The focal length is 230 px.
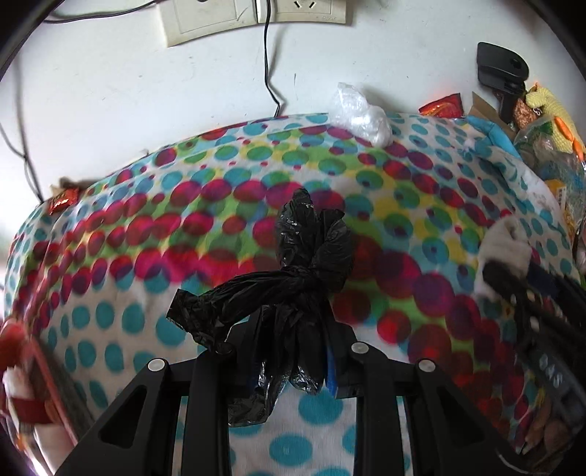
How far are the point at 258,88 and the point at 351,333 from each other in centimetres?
23.6

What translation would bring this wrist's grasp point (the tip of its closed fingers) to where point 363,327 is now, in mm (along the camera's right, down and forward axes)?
(42, 12, -7)

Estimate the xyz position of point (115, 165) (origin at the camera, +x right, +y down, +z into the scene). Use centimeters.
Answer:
(-22.4, -10.6, 20.8)

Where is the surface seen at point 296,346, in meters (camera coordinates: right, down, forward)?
(0.002, 0.041, 0.088)

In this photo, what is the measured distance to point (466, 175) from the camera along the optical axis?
183 mm

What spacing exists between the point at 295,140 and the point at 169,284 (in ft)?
0.567

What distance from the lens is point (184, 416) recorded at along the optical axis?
0.316 ft

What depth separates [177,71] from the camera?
0.146 metres

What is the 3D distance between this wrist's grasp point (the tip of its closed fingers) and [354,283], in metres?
0.042

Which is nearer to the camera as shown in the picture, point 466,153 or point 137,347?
point 137,347

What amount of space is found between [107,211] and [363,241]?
248mm

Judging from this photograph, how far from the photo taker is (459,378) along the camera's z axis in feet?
0.326

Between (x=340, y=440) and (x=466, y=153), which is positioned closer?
(x=340, y=440)

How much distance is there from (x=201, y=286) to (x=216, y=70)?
20.1 cm

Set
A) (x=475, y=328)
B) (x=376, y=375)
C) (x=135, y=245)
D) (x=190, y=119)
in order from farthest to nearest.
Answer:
1. (x=190, y=119)
2. (x=135, y=245)
3. (x=475, y=328)
4. (x=376, y=375)

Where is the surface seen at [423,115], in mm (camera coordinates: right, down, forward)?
(186, -188, 239)

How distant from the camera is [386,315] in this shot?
12.6cm

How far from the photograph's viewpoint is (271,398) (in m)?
0.082

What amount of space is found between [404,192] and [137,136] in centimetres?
28.6

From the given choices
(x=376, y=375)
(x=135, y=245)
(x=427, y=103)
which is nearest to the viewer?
(x=376, y=375)

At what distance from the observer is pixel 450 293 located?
0.128 metres

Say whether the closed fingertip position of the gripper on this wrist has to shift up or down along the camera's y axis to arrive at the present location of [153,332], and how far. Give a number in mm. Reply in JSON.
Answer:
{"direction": "down", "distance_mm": 21}

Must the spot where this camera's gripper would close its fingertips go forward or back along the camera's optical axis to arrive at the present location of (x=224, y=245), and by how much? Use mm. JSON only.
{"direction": "forward", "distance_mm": 22}

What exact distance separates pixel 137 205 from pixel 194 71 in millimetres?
144

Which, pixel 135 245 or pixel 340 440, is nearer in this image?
pixel 340 440

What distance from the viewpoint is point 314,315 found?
93mm

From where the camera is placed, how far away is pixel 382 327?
0.402ft
